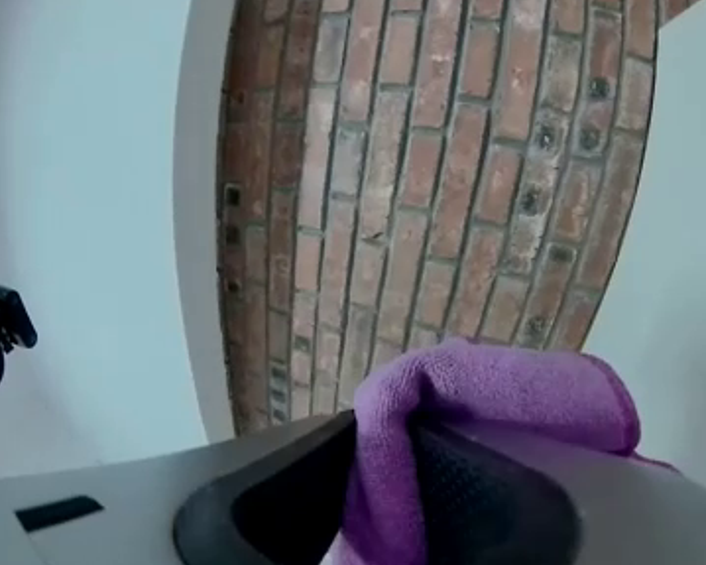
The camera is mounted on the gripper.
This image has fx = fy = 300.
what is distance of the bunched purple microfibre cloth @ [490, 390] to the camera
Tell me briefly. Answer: Somewhere near 9.1 centimetres.
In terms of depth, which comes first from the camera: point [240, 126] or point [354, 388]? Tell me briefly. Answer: Looks like point [240, 126].
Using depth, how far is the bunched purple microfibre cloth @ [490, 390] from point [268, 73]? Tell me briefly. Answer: Approximately 57.3 centimetres.
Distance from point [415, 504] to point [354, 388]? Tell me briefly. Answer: Straight line: 52.2 centimetres.
